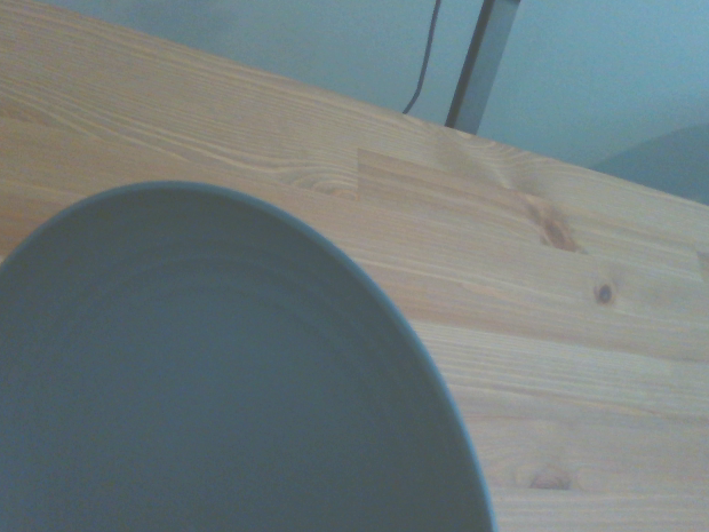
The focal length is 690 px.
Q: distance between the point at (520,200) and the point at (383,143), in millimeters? 128 millimeters.
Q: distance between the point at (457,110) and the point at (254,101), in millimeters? 225 millimeters.
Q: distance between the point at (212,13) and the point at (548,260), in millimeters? 535 millimeters.
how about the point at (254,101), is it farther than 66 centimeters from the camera No.
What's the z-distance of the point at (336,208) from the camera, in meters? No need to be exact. 0.47 meters.
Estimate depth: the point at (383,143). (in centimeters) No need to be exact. 51 centimeters.
